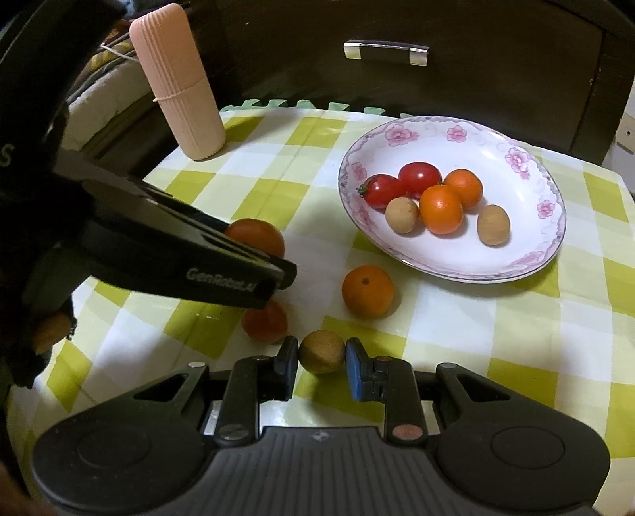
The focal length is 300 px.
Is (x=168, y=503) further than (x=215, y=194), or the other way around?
(x=215, y=194)

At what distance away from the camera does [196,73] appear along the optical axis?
8.91 inches

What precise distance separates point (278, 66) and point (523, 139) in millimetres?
316

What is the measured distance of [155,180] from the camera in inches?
12.06

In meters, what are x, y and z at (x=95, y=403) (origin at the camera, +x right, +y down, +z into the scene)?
(-0.182, 0.103, 0.171)

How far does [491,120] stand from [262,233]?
0.927 ft

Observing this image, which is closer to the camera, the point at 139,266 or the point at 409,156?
the point at 139,266

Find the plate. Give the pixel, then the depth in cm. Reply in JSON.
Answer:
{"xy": [527, 254], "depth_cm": 16.9}

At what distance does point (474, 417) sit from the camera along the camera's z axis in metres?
0.058

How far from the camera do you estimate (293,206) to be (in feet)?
0.820

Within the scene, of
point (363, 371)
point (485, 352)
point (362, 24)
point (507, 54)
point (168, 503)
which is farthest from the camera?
point (362, 24)

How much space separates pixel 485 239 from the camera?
0.185 metres

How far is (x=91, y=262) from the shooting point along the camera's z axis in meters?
0.061

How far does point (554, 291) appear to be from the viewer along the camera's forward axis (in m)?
0.170

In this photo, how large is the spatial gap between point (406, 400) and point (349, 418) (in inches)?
3.94

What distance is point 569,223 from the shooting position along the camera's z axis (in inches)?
7.64

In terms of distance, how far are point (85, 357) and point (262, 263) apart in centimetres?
21.4

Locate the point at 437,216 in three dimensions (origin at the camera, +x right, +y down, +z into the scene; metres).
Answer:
(0.080, -0.040, 0.188)

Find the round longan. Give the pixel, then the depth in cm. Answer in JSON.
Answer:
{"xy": [321, 351], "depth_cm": 13.7}
